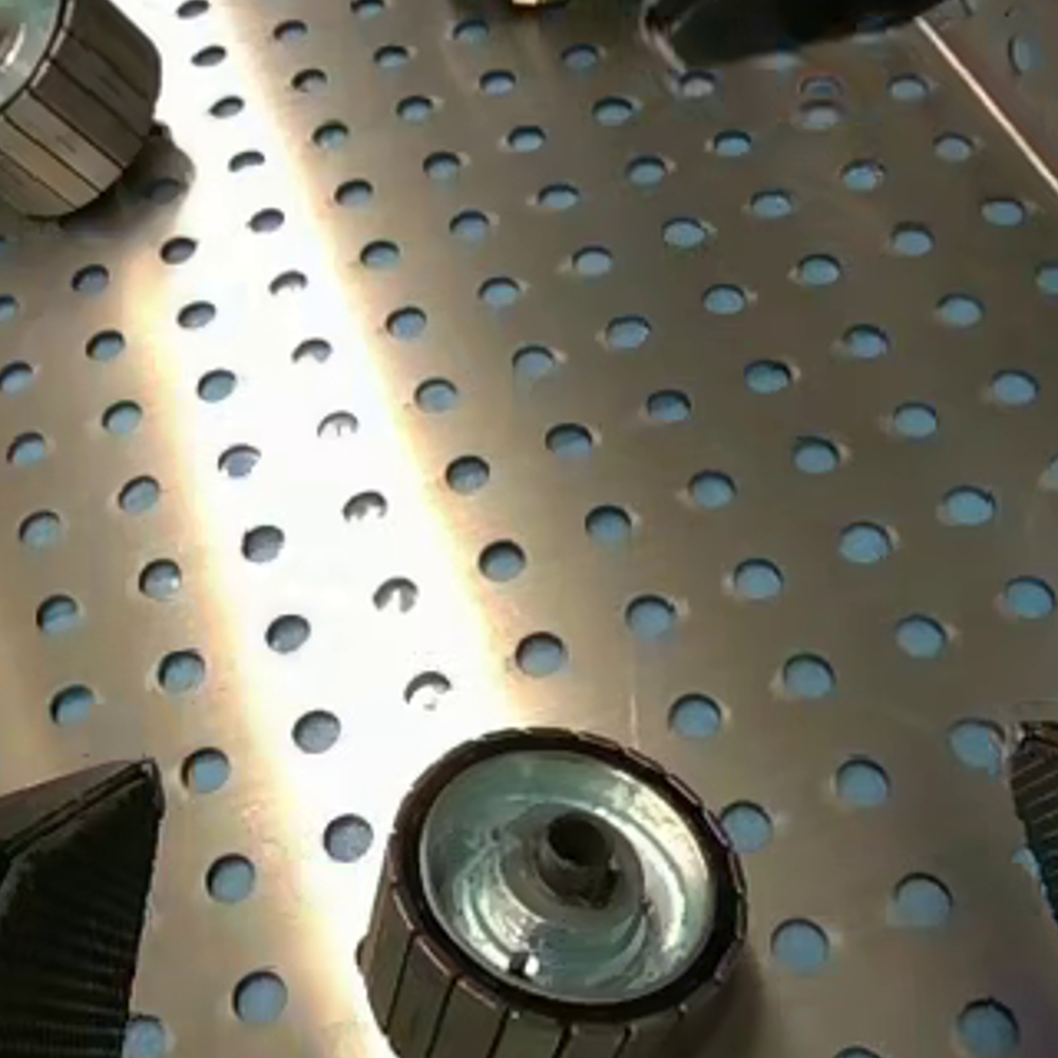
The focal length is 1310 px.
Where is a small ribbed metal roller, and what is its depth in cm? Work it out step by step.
Pixel: (560, 914)
Endpoints: (381, 877), (723, 990)
Size in pixels = √((723 − 381)² + (990 − 877)²) = 360 px
Real size ≈ 3.6 cm
Depth = focal length × real size / size in pixels = 1310 × 3.6 / 360 = 13.1 cm
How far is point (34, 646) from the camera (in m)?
0.18
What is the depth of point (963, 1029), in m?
0.14
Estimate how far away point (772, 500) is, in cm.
17.7
